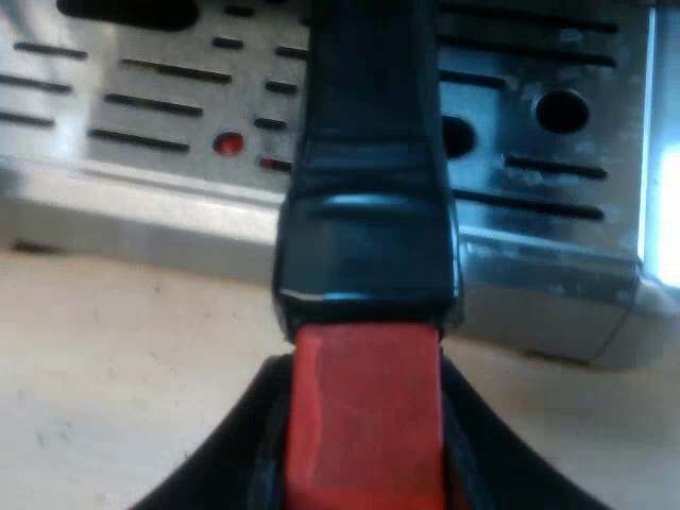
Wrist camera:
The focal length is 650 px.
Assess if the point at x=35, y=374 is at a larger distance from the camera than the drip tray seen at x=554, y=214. Yes
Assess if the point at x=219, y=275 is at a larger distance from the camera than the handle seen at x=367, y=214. Yes
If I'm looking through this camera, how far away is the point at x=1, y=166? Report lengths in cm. Somewhere near 22.7 centimetres.
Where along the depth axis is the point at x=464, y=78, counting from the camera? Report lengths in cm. 22.8 centimetres, roughly.
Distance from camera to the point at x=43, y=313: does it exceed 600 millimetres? No
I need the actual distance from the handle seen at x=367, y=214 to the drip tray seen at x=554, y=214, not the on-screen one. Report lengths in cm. The distance is about 13.1 centimetres.
